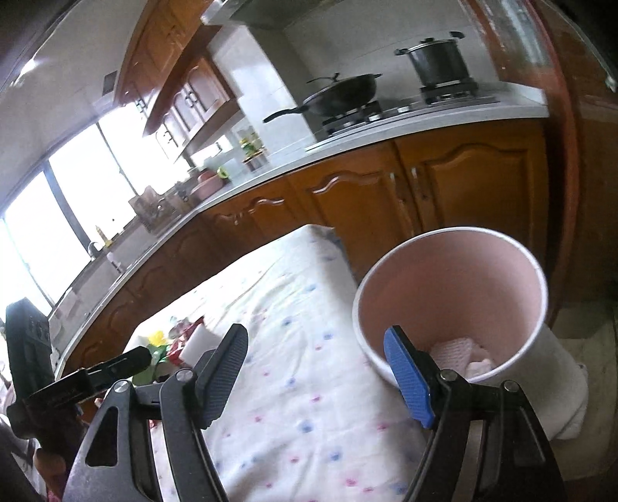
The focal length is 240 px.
How far from the camera would you say the bin at pixel (456, 294) is, in inches? Number only.
11.9
The bin at pixel (456, 294) from pixel (170, 231), distance, in inches? Number only.
63.7
Measure how far pixel (400, 90) and pixel (284, 434) are from each other. In inches, please. Number only.
49.4
